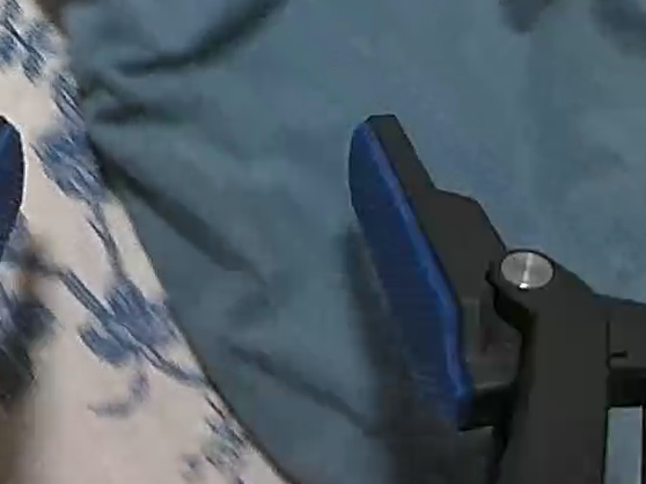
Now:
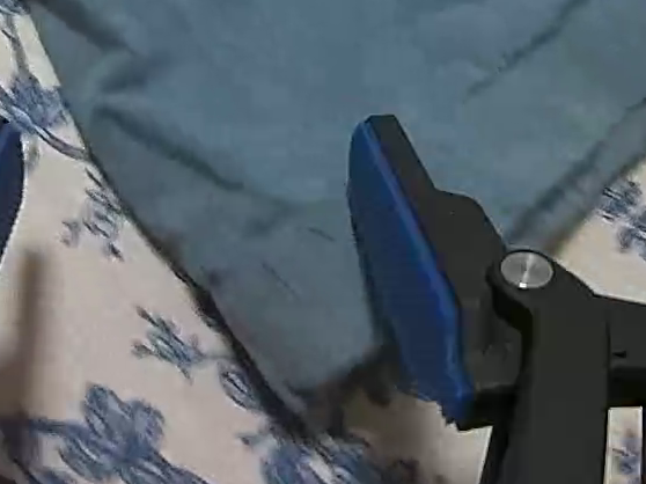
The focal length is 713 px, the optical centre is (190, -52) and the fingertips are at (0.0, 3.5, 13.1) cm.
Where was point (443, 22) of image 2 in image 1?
[587, 192]
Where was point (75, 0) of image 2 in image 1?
[184, 202]
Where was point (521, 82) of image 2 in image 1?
out of view
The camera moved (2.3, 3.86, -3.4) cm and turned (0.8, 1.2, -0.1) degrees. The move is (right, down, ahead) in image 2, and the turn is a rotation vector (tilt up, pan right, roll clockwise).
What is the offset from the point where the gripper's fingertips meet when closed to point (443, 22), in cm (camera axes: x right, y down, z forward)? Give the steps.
Same point in image 1: (587, 192)
Lens distortion: too large to triangulate
Estimated depth ≈ 17.2 cm
Right of the camera ≈ 6.4 cm
Down from the camera ≈ 1.9 cm
Offset = (right, down, depth) - fingertips = (6.4, 1.9, 17.2) - (0.0, 3.5, 13.1) = (6.4, -1.6, 4.1) cm
If I closed now, would that point be between the fingertips? no
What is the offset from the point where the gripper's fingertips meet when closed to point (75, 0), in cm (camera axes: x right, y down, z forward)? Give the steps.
Same point in image 1: (184, 202)
Lens distortion: small
Corrected for the turn = (184, 202) rotated by (-0.8, -1.2, 0.1) degrees = (169, 213)
Disparity in y = 213 - 0 = 213 px
Pixels from centre = 213 - (-52) = 265 px
Depth = (focal length * move down - pixels from centre * move ahead) / disparity = (713 * 3.86 - 265 * (-3.4)) / 213 = (2752.18 - (-901)) / 213 = 3653.18 / 213 = 17.2 cm
Right of the camera = (x - centre x) * depth / focal length = (75 - 190) * 17.2 / 713 = -2.8 cm
Down from the camera = (y - centre y) * depth / focal length = (0 - (-52)) * 17.2 / 713 = 1.3 cm
Offset = (right, down, depth) - fingertips = (-2.8, 1.3, 17.2) - (0.0, 3.5, 13.1) = (-2.8, -2.2, 4.1) cm
If I closed now, would that point be between the fingertips? no
